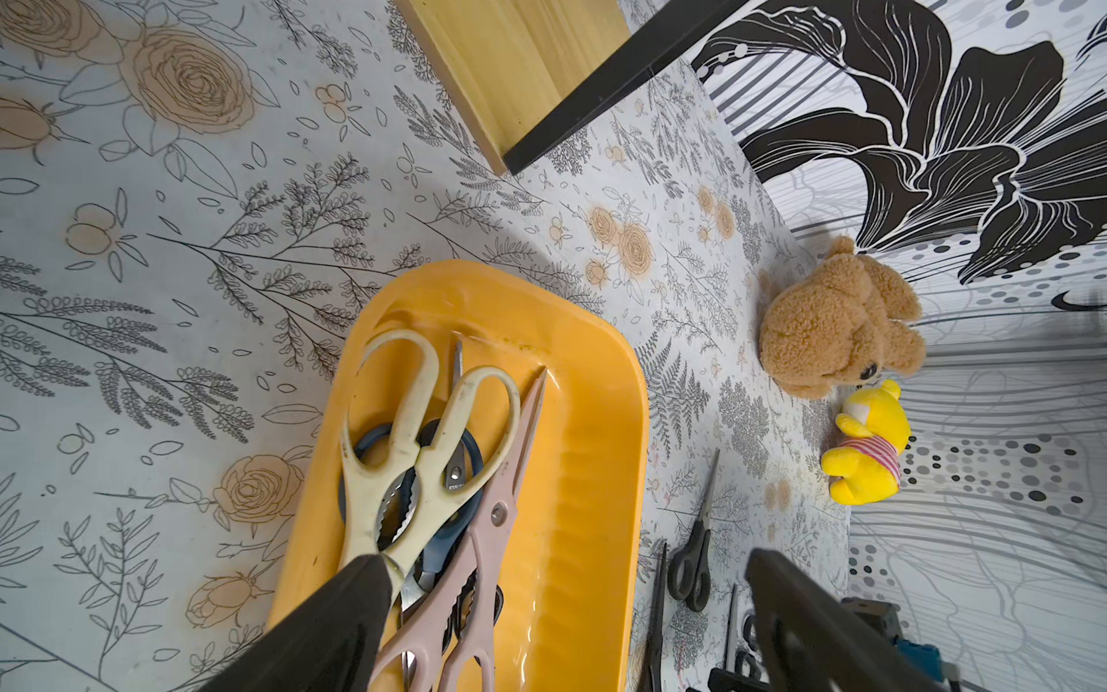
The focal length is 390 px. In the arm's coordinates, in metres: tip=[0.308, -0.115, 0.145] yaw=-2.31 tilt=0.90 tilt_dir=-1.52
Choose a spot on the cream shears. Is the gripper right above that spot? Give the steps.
Cream shears: pixel (436, 480)
Where the gripper would land: (399, 490)
Offset right in the picture ≈ 0.014 m
Offset up in the picture ≈ 0.004 m
Picture right, in the arm's axes = (cos(yaw), sin(yaw)) = (cos(-2.31), sin(-2.31)) = (-0.674, -0.739)
Picture up, in the arm's axes = (-sin(yaw), cos(yaw)) = (0.739, -0.674)
Move = offset right × picture right + offset up × picture up = 0.014 × (-0.674, -0.739) + 0.004 × (0.739, -0.674) = (-0.006, -0.013) m
New position = tip + move = (0.308, -0.115) + (-0.006, -0.013) = (0.302, -0.128) m
Distance to move = √((-0.006)² + (-0.013)²) = 0.014 m
Lined up (within 0.02 m)? 0.014 < 0.02, so yes
